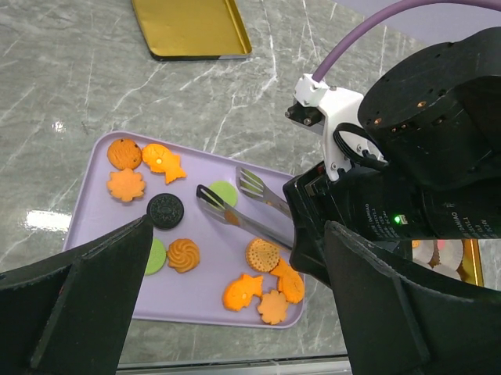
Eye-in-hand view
**Question:** Which side of the orange cookie near <124, 152> is its far side from the gripper, left or right, as the camera sees it?
**Answer:** Left.

**Question:** Suppose another picture is butted against this photo's left edge. Is the green cookie near <157, 258> nearer that shared border than the opposite edge?
**Answer:** Yes.

